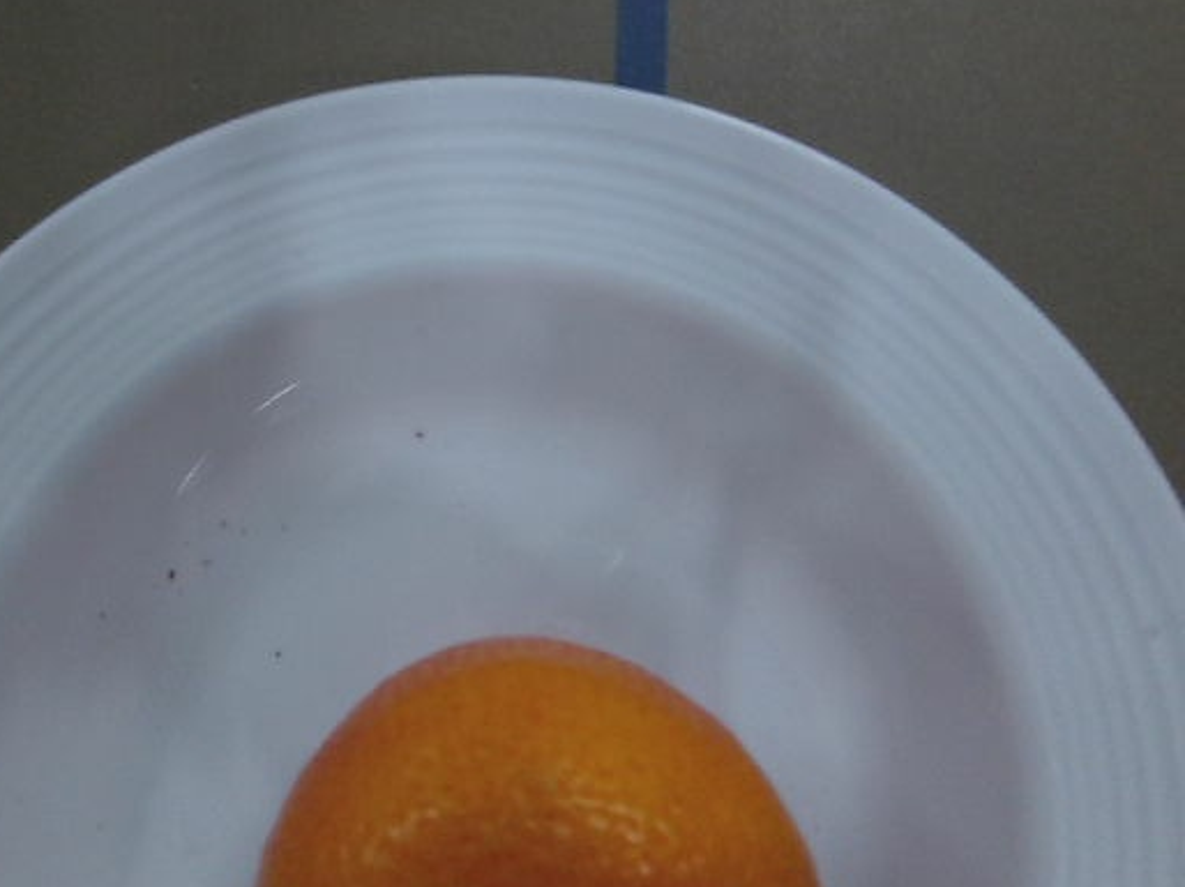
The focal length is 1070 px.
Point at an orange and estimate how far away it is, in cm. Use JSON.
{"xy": [522, 772], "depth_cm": 13.8}
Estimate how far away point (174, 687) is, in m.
0.181
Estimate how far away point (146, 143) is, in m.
0.201
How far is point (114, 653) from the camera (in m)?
0.178
